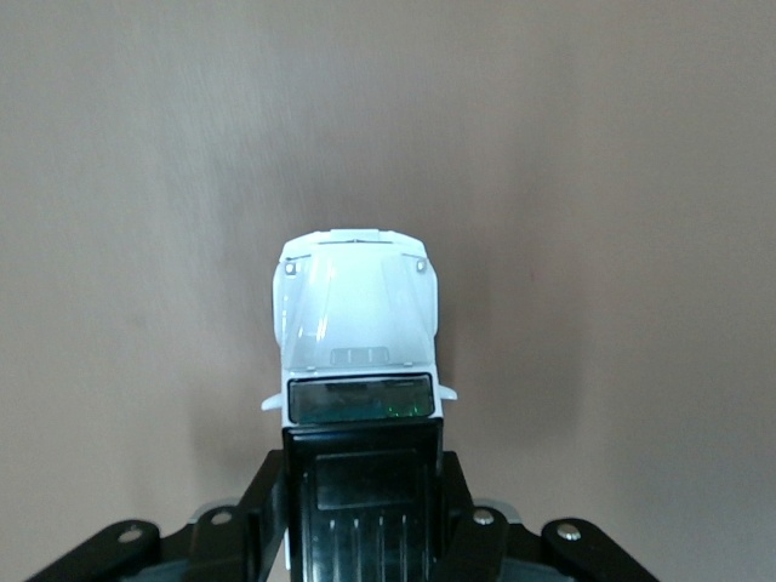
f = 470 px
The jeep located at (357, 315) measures 5.0 cm across.
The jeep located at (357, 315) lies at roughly 14.0 cm from the camera.
